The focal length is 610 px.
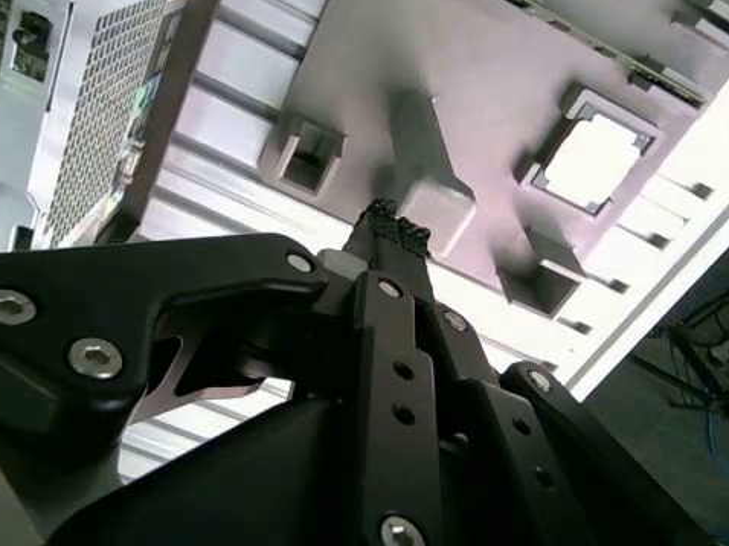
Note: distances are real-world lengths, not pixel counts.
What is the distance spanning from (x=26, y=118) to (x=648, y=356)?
1.479 metres

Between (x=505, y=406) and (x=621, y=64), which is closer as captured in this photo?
(x=505, y=406)

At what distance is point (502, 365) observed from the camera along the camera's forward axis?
0.455 metres

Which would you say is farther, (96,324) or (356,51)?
(356,51)

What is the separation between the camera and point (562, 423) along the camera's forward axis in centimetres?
10.9

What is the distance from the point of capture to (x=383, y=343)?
0.098 metres

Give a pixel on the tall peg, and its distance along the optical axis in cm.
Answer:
(427, 177), 22.9 cm

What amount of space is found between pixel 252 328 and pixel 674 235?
369 mm

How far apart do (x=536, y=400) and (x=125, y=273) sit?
7.6cm

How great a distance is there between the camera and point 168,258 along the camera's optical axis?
3.78 inches

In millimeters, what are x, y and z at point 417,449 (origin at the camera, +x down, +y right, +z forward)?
(23, 7, 78)

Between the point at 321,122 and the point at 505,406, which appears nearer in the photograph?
the point at 505,406

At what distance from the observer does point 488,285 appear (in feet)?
1.392

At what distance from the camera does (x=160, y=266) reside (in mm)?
93

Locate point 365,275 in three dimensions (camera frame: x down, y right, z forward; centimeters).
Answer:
(0.0, 0.0, 12.4)

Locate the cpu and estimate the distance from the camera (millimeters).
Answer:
(598, 162), 354 millimeters

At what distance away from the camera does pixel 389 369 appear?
0.302 feet

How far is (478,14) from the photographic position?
0.329 m

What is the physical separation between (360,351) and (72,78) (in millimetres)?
163
